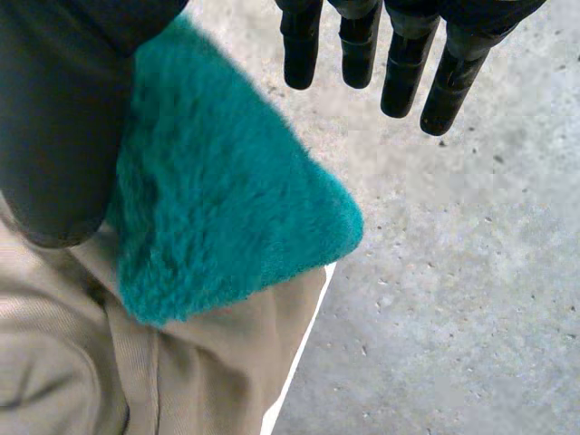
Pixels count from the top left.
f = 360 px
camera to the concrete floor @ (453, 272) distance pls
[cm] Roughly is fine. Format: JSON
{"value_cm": 51}
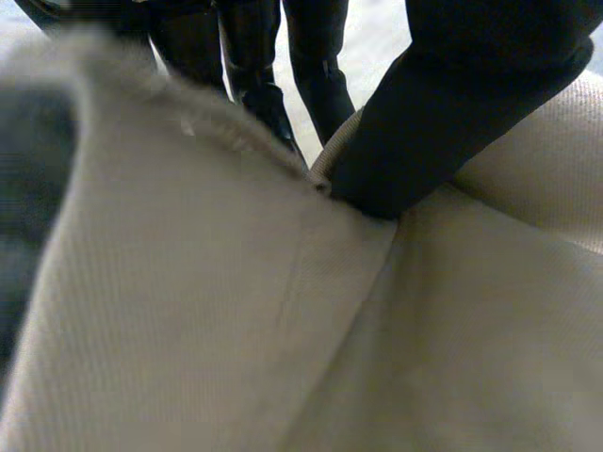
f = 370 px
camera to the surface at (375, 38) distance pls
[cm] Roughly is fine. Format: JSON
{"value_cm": 71}
